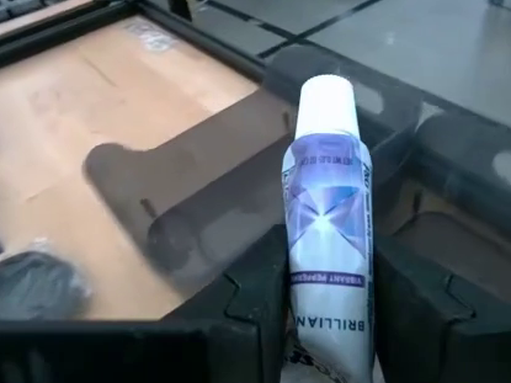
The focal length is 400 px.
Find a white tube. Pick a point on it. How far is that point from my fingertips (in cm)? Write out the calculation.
Where the fingertips would meet: pixel (321, 240), depth ≈ 10.9 cm
White tube: pixel (325, 214), depth ≈ 8.5 cm
Forward = object depth - fingertip depth = 8.5 - 10.9 = -2.4 cm
Right of the fingertips ≈ -0.1 cm
Down from the fingertips ≈ -0.9 cm
Total distance = sqrt(forward^2 + right^2 + down^2) = sqrt((-2.4)^2 + (-0.1)^2 + (-0.9)^2) = 2.6 cm
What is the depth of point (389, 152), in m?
0.24
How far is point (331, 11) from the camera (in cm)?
249.8
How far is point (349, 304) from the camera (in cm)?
8.1
